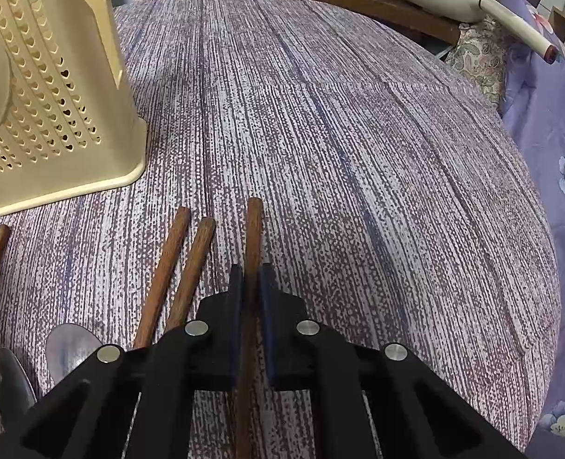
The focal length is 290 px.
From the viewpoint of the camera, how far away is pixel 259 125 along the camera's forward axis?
0.183 meters

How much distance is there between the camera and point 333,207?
15.5cm

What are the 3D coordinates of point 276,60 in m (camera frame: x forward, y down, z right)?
(0.232, -0.156, -0.002)

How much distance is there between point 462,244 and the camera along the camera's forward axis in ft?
0.486

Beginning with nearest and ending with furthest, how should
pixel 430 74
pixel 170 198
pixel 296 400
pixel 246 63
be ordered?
pixel 296 400, pixel 170 198, pixel 246 63, pixel 430 74

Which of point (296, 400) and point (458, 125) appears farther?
point (458, 125)

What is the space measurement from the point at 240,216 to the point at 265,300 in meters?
0.062

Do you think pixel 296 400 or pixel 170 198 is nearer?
pixel 296 400

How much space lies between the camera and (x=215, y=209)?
14.8 centimetres

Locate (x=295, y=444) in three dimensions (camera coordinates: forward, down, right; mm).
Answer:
(96, 92, 8)

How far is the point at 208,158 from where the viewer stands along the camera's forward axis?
0.543 ft

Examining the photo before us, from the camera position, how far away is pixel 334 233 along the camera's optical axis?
0.147 metres

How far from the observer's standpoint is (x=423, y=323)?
12.5 centimetres

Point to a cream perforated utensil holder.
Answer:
[8,96]

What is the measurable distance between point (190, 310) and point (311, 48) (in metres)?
0.268

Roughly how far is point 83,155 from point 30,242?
0.069 m

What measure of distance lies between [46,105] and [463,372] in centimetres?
24.3

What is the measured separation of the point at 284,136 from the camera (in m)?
0.180
